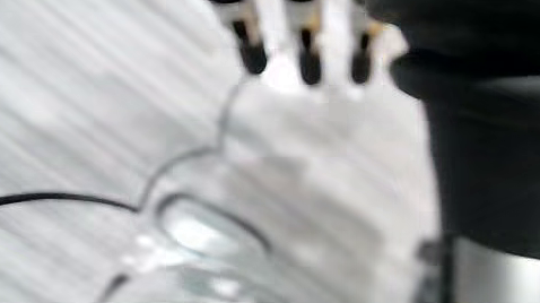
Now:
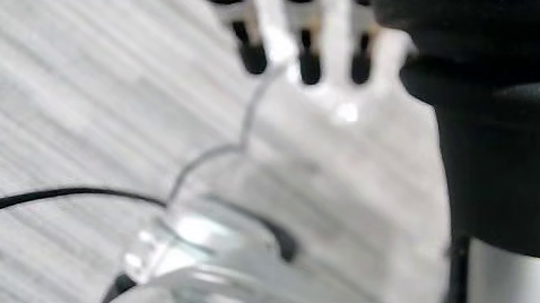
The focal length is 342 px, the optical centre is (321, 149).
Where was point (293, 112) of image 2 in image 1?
[268, 111]
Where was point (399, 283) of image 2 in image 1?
[370, 282]
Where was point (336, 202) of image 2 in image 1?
[309, 202]
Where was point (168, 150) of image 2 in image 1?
[137, 148]
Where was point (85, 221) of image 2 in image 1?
[47, 219]
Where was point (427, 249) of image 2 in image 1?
[398, 249]
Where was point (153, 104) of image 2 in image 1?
[121, 100]
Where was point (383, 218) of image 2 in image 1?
[356, 218]
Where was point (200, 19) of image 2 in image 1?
[173, 14]
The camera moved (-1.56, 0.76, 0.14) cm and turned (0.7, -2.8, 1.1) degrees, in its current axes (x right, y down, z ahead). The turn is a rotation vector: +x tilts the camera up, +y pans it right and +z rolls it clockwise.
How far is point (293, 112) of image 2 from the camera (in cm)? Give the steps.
Match in image 1: (268, 111)
Lens distortion: small
Corrected for the turn = (268, 111) rotated by (-0.7, 2.8, -1.1) degrees = (284, 116)
Parallax in x = 284 − 293 = -9 px, too small to triangulate
Depth ≈ 62.3 cm
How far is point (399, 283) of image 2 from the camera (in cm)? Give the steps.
Match in image 1: (370, 282)
Lens distortion: small
Corrected for the turn = (370, 282) rotated by (-0.7, 2.8, -1.1) degrees = (390, 287)
Parallax in x = 390 − 399 = -9 px, too small to triangulate
Depth ≈ 62.7 cm
